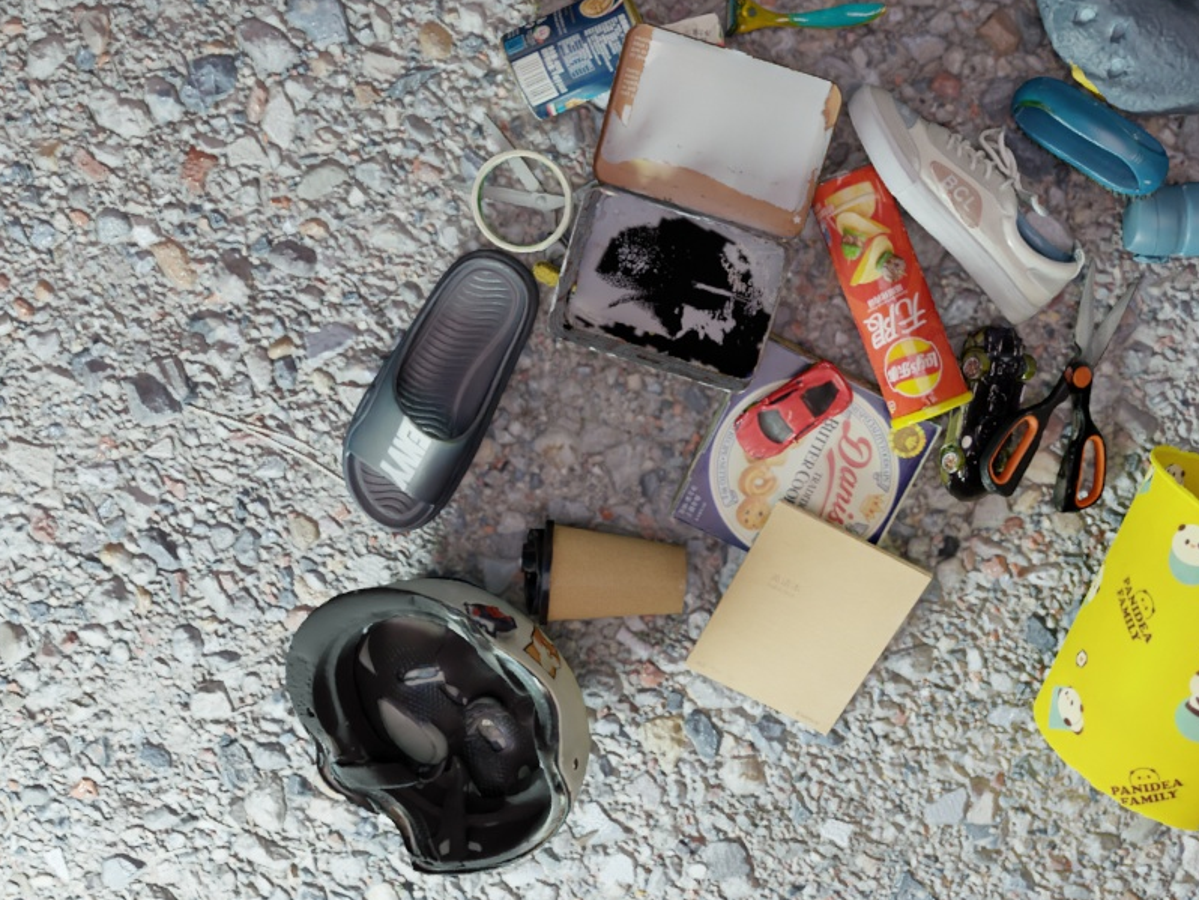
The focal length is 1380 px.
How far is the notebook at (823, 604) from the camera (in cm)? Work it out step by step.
Edges: (854, 535), (759, 703)
Actual size parallel to the image plane ~ 17.2 cm
Size in pixels = sqrt((854 - 759)**2 + (703 - 535)**2) = 193 px
Distance = focal length * actual size / size in pixels = 1380 * 17.2 / 193 = 123.0 cm
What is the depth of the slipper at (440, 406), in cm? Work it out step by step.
Edges: (505, 253), (371, 518)
Actual size parallel to the image plane ~ 25.5 cm
Size in pixels = sqrt((505 - 371)**2 + (518 - 253)**2) = 297 px
Distance = focal length * actual size / size in pixels = 1380 * 25.5 / 297 = 118.5 cm
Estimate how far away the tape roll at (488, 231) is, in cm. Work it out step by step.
Edges: (521, 149), (521, 255)
Actual size parallel to the image plane ~ 9.0 cm
Size in pixels = 255 - 149 = 106 px
Distance = focal length * actual size / size in pixels = 1380 * 9.0 / 106 = 117.2 cm
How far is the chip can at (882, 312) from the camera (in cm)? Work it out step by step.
Edges: (846, 172), (936, 417)
Actual size parallel to the image plane ~ 21.8 cm
Size in pixels = sqrt((936 - 846)**2 + (417 - 172)**2) = 261 px
Distance = focal length * actual size / size in pixels = 1380 * 21.8 / 261 = 115.3 cm
